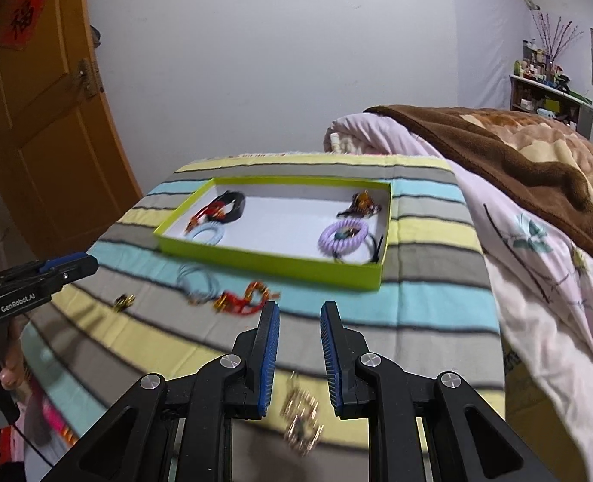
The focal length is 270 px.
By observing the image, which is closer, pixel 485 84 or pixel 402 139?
pixel 402 139

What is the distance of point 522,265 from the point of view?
30.3cm

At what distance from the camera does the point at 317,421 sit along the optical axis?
0.500 ft

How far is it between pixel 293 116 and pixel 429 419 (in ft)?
4.723

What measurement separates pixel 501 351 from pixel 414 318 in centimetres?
8.8

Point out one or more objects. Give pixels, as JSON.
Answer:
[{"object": "thin black tie", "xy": [375, 252]}, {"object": "purple coil ring", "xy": [343, 237]}, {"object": "gold chain", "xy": [302, 411]}]

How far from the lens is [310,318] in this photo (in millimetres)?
223

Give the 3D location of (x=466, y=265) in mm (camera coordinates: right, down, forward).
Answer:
(175, 25, 231)

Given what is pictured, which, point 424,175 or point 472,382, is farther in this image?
point 424,175

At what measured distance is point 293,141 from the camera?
139.3cm

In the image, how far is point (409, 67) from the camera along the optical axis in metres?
1.223

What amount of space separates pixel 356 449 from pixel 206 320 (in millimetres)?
174

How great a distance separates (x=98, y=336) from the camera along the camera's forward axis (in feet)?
0.744

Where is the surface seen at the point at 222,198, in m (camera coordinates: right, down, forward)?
(-0.112, -0.065, 0.386)

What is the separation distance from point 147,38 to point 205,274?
1348mm

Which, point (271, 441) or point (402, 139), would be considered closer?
point (271, 441)

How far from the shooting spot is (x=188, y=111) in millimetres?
1163

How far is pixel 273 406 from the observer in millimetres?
166
